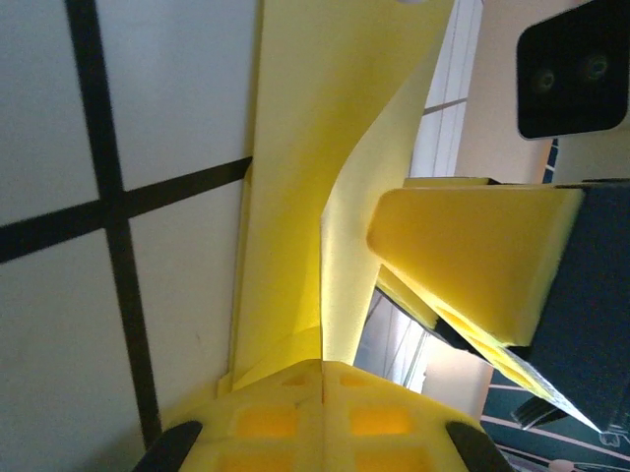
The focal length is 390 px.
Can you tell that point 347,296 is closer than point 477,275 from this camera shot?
No

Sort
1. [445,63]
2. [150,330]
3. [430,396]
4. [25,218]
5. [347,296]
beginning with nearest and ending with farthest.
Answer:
1. [25,218]
2. [150,330]
3. [347,296]
4. [445,63]
5. [430,396]

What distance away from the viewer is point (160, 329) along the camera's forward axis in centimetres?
6.7

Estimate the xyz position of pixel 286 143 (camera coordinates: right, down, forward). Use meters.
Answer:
(-0.006, -0.022, 0.090)

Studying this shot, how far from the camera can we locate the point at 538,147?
0.512 meters

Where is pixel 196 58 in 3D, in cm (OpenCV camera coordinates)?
(-1.9, -2.9, 6.2)

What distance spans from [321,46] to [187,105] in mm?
47

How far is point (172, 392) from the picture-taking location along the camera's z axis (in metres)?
0.073

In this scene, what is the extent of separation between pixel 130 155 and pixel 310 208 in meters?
0.058

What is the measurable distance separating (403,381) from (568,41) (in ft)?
1.184

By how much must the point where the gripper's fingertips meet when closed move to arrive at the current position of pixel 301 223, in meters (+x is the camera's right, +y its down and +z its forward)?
(-0.004, -0.038, 0.010)

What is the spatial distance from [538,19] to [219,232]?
1.807 ft

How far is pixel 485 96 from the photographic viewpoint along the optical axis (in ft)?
1.680

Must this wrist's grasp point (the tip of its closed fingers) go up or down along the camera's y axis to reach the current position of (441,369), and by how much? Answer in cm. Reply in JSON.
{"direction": "down", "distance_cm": 19.8}

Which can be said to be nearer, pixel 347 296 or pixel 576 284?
pixel 576 284

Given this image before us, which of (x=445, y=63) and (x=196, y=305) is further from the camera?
(x=445, y=63)

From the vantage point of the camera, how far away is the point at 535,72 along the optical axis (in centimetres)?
14.9

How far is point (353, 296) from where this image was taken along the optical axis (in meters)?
0.112

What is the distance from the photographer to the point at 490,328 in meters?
0.076

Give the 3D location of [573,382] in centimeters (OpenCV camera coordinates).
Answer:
(5.3, 3.0, 7.9)

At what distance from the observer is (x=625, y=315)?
7.9cm

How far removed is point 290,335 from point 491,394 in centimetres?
68.0

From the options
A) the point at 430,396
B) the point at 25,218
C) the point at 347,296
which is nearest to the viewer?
the point at 25,218

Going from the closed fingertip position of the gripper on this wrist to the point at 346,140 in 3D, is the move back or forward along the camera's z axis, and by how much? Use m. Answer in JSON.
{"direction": "forward", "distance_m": 0.025}

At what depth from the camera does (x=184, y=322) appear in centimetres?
7.2

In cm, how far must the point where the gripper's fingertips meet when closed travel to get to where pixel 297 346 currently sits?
2.0

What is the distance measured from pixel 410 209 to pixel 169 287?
5.7 cm
